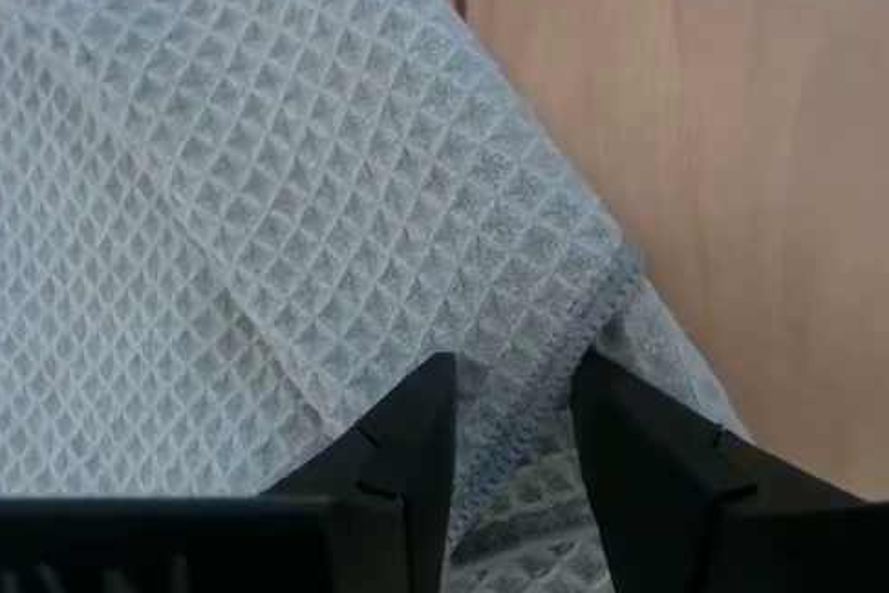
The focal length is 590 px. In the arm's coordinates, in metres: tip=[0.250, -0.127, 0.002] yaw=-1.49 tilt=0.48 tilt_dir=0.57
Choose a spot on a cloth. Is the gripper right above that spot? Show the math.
Cloth: pixel (227, 196)
Where the gripper would land: (510, 389)
Offset right in the picture ≈ -0.061 m
Offset up in the picture ≈ 0.039 m
Picture right, in the arm's axes = (cos(yaw), sin(yaw)) = (cos(-1.49), sin(-1.49)) = (0.081, -0.997)
Picture up, in the arm's axes = (-sin(yaw), cos(yaw)) = (0.997, 0.081)
Move = offset right × picture right + offset up × picture up = -0.061 × (0.081, -0.997) + 0.039 × (0.997, 0.081) = (0.034, 0.064) m
New position = tip + move = (0.250, -0.127) + (0.034, 0.064) = (0.284, -0.063) m
Length of the move = √(0.034² + 0.064²) = 0.072 m
Lined up (within 0.02 m)? 0.072 ≥ 0.02, so no
